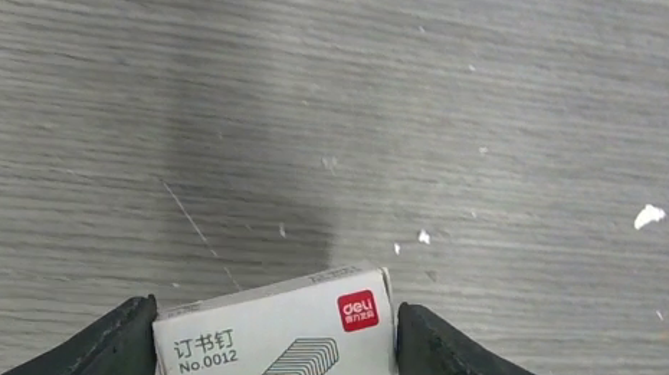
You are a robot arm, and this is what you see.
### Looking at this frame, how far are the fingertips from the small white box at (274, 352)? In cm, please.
1.3

